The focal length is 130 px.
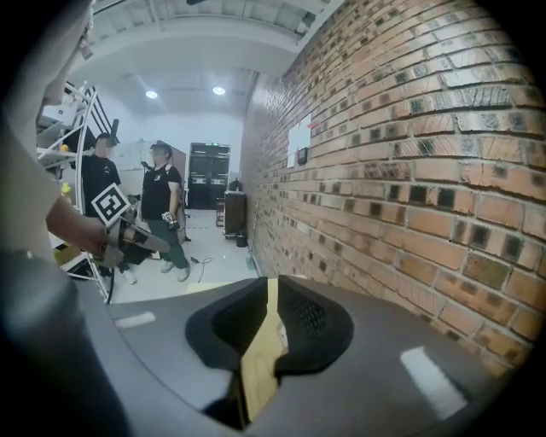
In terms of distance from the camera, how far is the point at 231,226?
2.666m

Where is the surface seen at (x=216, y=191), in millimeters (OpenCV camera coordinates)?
(-2366, -947, 5025)

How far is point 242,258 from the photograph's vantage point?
7.038ft

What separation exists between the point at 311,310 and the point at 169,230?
1688 millimetres

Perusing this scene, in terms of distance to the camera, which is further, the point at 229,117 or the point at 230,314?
the point at 229,117

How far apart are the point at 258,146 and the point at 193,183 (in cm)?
406.5

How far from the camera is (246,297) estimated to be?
77 millimetres

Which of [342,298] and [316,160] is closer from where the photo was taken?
[342,298]

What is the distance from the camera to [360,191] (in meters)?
0.395

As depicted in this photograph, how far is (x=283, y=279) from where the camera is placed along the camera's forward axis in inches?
3.88

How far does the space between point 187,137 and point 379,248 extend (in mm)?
6062

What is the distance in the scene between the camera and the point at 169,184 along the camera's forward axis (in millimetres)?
1182

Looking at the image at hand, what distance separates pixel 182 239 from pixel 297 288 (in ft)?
9.358

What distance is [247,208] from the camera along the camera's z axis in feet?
8.641

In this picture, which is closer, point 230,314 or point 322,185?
point 230,314

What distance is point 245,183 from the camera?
10.385 feet

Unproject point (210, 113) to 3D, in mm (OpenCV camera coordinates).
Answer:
(-2508, -4023, 4031)

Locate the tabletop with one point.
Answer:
[256,367]
